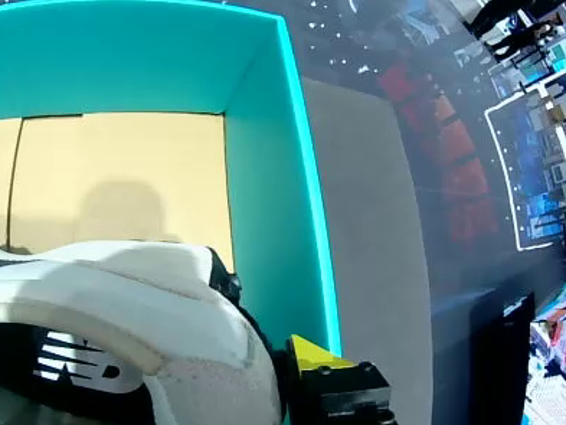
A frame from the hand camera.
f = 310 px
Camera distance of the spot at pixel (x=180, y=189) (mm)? roughly 264 mm
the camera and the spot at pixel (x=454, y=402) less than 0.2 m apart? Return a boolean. false
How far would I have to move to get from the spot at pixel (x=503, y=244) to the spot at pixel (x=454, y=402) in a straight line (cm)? roughly 36.6 cm
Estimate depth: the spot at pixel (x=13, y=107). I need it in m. roughly 0.184 m
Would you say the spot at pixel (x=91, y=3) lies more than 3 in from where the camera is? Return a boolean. true
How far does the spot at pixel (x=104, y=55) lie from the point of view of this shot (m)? roughly 0.179 m
